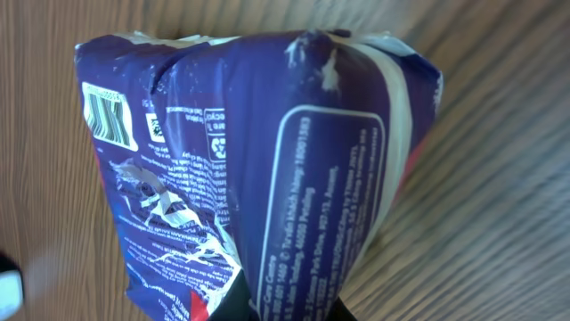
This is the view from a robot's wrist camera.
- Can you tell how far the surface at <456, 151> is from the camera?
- 12 cm.
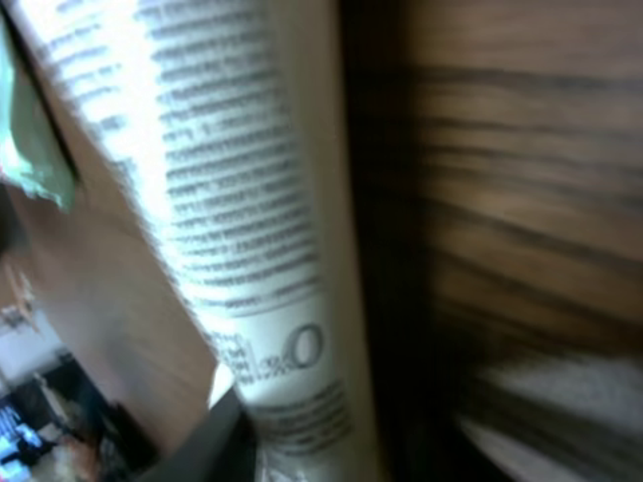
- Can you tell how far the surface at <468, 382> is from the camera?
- 9 cm.
